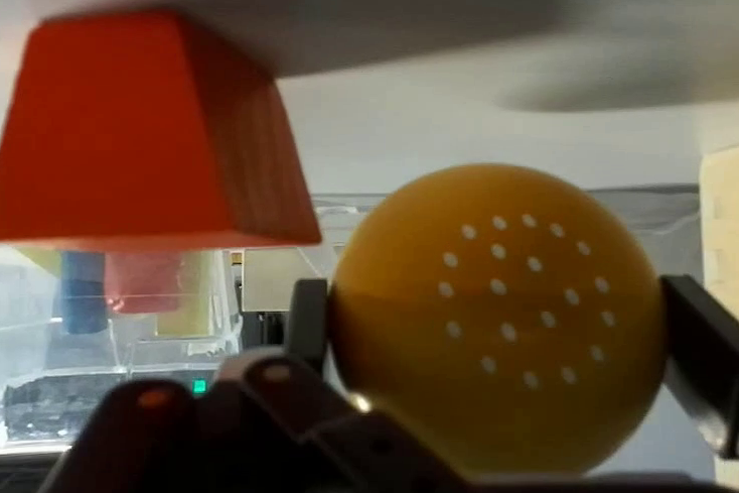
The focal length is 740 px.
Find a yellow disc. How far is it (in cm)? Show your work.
Pixel: (498, 336)
Edges: (367, 216), (641, 419)
Span in the image = sqrt((641 - 367)**2 + (419 - 216)**2) = 341 px
Real span ~ 6.4 cm
Distance = focal length * real span / span in the image = 740 * 6.4 / 341 = 13.9 cm
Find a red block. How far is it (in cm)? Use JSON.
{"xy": [145, 157], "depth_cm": 10.0}
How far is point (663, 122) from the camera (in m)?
0.20
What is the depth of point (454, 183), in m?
0.15
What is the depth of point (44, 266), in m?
0.43
